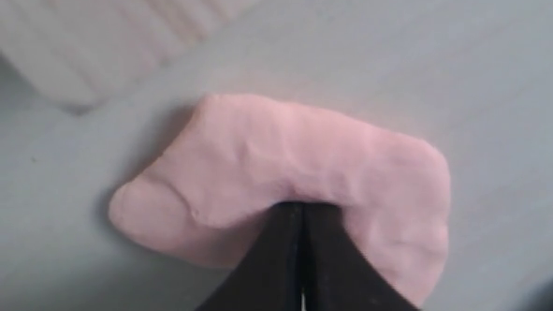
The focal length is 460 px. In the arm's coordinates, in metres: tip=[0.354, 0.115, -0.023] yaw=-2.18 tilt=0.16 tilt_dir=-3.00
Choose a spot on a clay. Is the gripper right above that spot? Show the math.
Clay: at (250, 153)
Spot straight below the gripper: (303, 234)
Error right in the picture: about -0.013 m
Error up in the picture: about 0.031 m
Picture right, in the arm's axes = (cos(yaw), sin(yaw)) = (cos(-2.18), sin(-2.18)) = (-0.572, -0.820)
Picture up, in the arm's axes = (-sin(yaw), cos(yaw)) = (0.820, -0.572)
Move = error right * picture right + error up * picture up = -0.013 * (-0.572, -0.820) + 0.031 * (0.820, -0.572) = (0.033, -0.007) m
New position = tip + move = (0.354, 0.115) + (0.033, -0.007) = (0.387, 0.108) m
Length of the move = sqrt(0.033^2 + (-0.007)^2) = 0.034 m
Lined up (within 0.02 m)? 0.034 >= 0.02, so no
